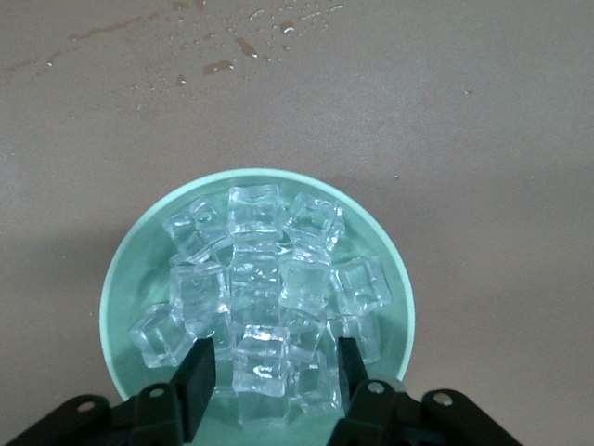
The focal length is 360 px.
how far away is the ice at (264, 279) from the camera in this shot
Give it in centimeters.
17.3 centimeters
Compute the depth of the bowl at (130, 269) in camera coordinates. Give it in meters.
0.156 meters
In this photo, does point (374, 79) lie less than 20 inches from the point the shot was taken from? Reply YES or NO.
YES
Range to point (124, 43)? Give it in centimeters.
19.0 centimeters
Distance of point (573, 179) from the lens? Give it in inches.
8.1 inches
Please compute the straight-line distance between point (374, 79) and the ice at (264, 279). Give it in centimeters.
12.2 centimeters
